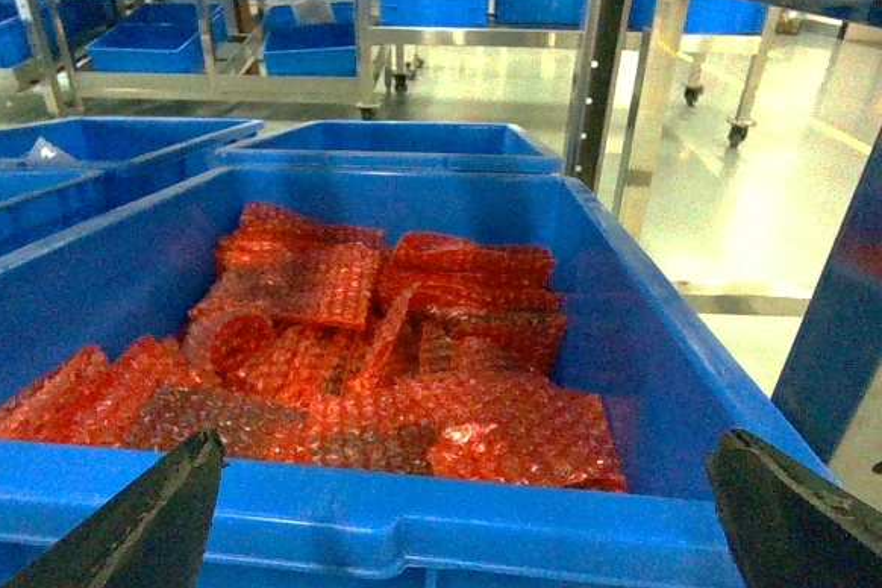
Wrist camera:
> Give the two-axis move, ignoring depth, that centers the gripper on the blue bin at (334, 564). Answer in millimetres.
27 mm left and 56 mm down.
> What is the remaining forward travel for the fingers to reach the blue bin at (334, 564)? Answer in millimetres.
About 20 mm along the axis.
